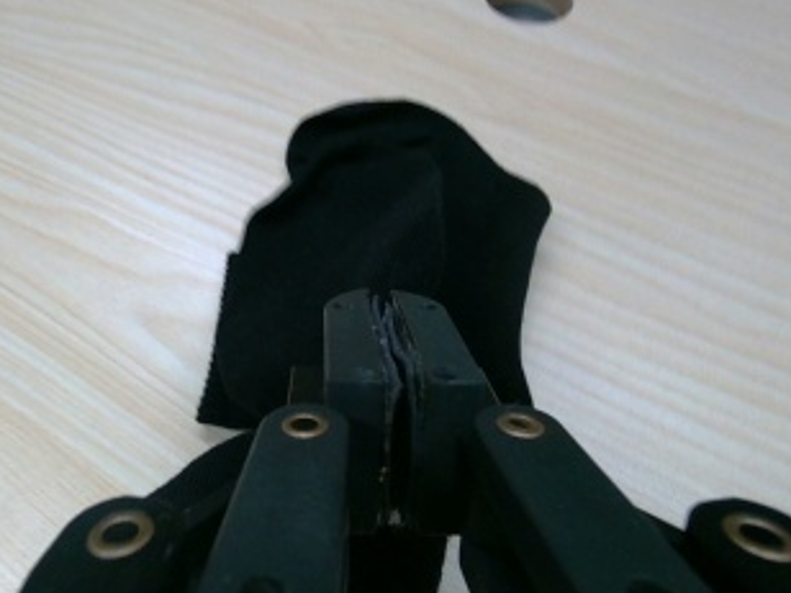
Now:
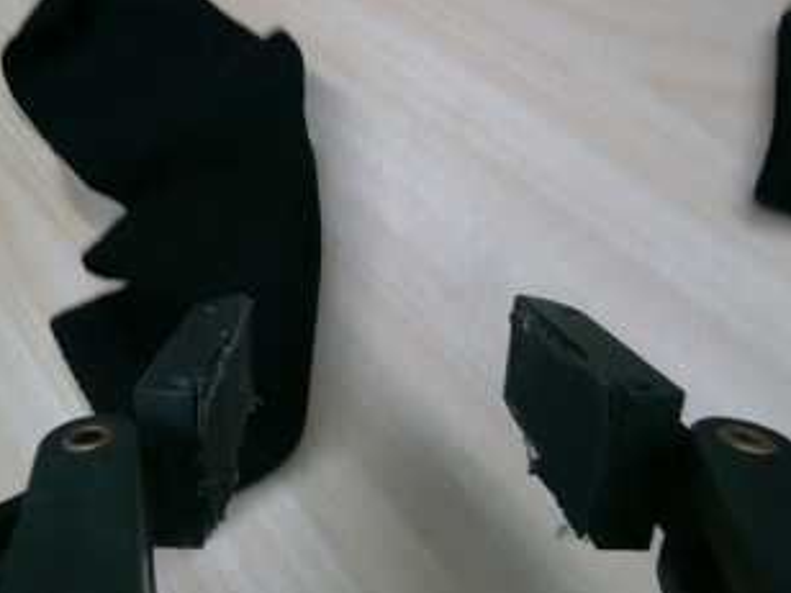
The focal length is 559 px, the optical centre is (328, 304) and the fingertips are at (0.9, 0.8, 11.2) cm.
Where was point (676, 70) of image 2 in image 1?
[164, 306]
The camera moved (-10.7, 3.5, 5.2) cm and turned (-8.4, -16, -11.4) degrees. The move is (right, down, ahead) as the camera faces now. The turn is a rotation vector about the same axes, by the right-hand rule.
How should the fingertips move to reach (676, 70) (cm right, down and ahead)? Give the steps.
Match in image 1: (164, 306)
Lens distortion: small
With the camera's turn undone = (164, 306) rotated by (8.4, 16, 11.4) degrees = (334, 209)
Disparity in x = 334 − 676 = -342 px
Pixels from centre = 334 − 328 = 6 px
Depth = (focal length × move right − pixels from centre × move ahead) / disparity = (559 × (-10.7) − 6 × 5.2) / (-342) = (-5981.3 − 31.2) / (-342) = -6012.5 / (-342) = 17.6 cm
Right of the camera ≈ 11.1 cm
Down from the camera ≈ -7.5 cm
From the fingertips = (right, down, depth) − fingertips = (11.1, -7.5, 17.6) − (0.9, 0.8, 11.2) = (10.2, -8.3, 6.4) cm
Would closing now pinch that exact spot? no
